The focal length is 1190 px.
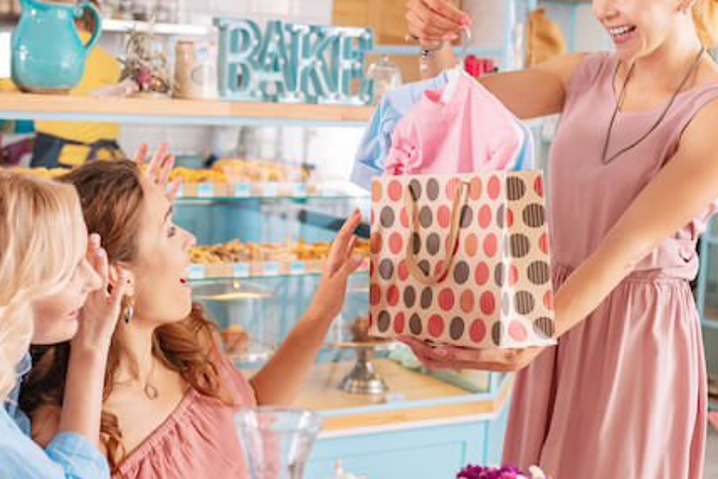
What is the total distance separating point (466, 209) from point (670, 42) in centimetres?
57

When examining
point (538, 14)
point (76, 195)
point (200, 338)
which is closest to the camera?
point (76, 195)

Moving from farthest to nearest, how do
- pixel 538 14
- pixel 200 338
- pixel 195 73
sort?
pixel 538 14 > pixel 195 73 > pixel 200 338

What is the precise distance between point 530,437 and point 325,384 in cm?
135

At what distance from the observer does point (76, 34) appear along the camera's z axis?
3114 millimetres

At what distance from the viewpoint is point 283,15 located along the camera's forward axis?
7268 mm

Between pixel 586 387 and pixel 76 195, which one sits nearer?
pixel 76 195

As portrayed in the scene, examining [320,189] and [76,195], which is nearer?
[76,195]

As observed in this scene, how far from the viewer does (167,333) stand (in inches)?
86.3

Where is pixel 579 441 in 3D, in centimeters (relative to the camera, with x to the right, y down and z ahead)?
(42, 39, 229)

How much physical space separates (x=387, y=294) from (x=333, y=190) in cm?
147

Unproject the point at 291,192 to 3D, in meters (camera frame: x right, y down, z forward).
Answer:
(-0.19, -0.14, 3.46)

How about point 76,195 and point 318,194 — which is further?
point 318,194

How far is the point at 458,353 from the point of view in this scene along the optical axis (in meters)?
2.05

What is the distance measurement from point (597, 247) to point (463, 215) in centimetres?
35

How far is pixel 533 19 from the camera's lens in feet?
14.8

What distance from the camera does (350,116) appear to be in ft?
11.6

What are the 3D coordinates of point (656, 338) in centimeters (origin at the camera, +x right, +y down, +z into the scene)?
(56, 19, 222)

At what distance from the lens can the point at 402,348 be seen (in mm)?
3810

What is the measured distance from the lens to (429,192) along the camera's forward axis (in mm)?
2011

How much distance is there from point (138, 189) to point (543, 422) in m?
0.92

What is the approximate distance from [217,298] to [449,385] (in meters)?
0.81

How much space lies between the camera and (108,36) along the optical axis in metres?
6.65
